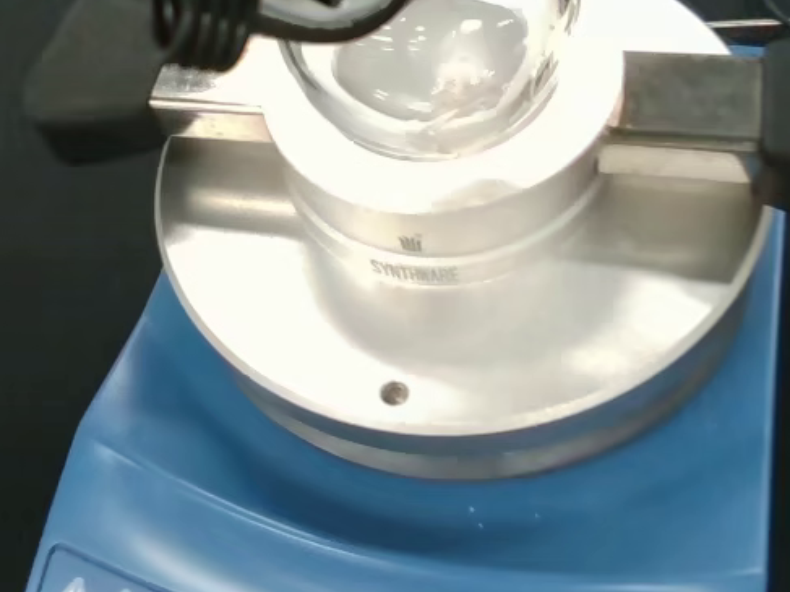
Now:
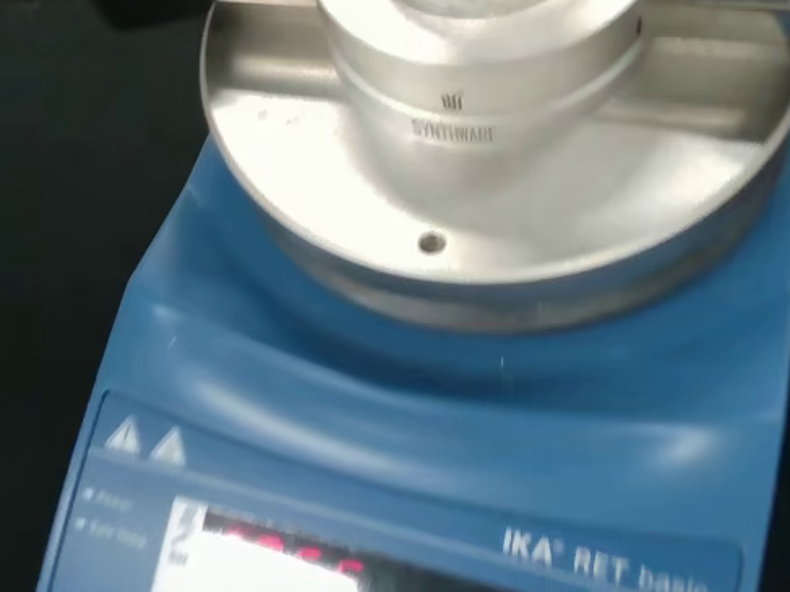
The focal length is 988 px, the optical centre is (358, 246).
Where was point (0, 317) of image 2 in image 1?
out of view
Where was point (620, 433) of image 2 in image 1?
[596, 588]
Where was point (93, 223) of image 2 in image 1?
[46, 351]
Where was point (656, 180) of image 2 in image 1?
[622, 322]
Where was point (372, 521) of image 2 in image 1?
out of view
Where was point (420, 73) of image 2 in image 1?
[379, 218]
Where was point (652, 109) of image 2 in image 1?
[616, 247]
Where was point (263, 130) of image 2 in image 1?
[218, 269]
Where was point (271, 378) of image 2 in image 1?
[229, 530]
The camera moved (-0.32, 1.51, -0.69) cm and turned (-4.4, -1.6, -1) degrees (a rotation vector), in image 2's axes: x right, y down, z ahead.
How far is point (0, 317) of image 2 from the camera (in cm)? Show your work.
Match in image 1: out of view, so can't triangulate
Depth by eye ≈ 30.8 cm
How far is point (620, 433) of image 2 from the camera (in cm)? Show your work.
Match in image 1: (596, 588)
Lens distortion: small
Without the rotation = (596, 588) rotated by (4.4, 1.6, 1) degrees = (614, 511)
Parallax in y = 511 − 433 = 78 px
Pixels from centre = 511 − 246 = 265 px
Depth = (focal length × move down − pixels from centre × move ahead) ÷ parallax = (988 × 1.51 − 265 × (-0.69)) ÷ 78 = (1491.88 − (-182.85)) ÷ 78 = 1674.73 ÷ 78 = 21.5 cm
